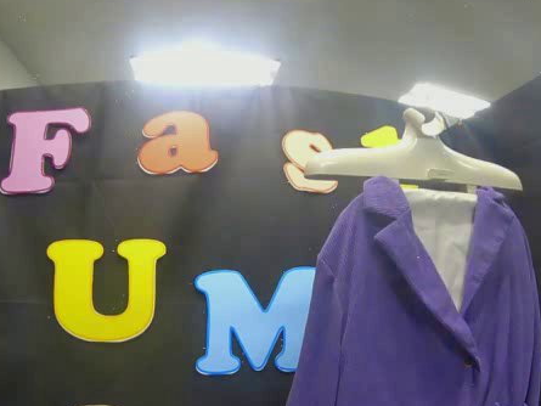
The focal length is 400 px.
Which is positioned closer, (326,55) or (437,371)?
(437,371)

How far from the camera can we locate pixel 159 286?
96.8 cm

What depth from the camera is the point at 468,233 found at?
1.749 feet

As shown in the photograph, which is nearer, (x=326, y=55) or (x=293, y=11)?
(x=293, y=11)

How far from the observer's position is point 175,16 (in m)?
2.258

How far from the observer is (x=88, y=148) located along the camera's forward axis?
103.6 centimetres

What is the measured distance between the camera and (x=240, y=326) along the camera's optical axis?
3.231ft

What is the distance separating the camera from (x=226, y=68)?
9.573 ft

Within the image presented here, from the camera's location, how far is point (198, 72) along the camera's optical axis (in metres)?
2.844

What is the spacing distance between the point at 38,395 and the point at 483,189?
1.107 meters

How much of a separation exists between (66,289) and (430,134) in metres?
0.909

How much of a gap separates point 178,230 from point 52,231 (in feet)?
1.103

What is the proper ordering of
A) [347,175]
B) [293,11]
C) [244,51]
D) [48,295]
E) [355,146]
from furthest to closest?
[244,51] > [293,11] > [355,146] > [48,295] > [347,175]

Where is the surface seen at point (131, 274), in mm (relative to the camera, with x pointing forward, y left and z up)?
(957, 352, -205)

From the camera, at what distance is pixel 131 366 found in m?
0.872

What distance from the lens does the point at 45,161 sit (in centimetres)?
97.8

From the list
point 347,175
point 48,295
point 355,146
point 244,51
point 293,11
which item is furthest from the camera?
point 244,51

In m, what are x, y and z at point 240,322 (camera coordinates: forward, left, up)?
(0.988, 0.071, -0.353)

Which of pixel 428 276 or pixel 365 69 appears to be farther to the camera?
pixel 365 69

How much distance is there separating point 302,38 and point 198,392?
8.645 feet

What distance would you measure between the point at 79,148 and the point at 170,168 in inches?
10.56

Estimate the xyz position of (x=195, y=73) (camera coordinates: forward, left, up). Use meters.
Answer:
(2.833, 0.492, 1.129)

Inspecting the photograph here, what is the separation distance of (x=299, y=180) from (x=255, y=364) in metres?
0.608
